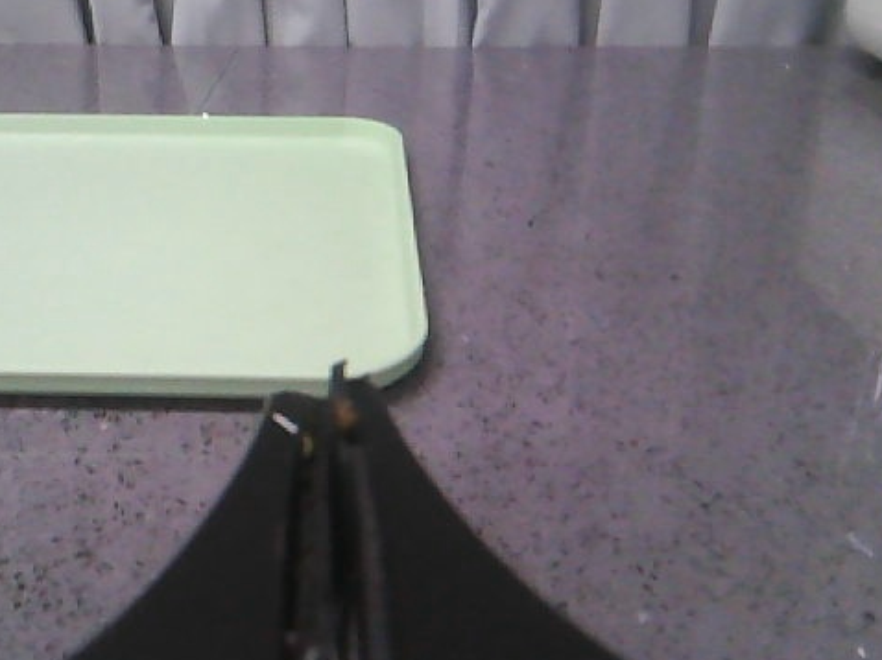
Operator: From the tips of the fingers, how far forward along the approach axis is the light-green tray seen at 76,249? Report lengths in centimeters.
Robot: ~26.1cm
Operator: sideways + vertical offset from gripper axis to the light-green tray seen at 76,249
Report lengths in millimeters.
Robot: left: 104mm, down: 83mm
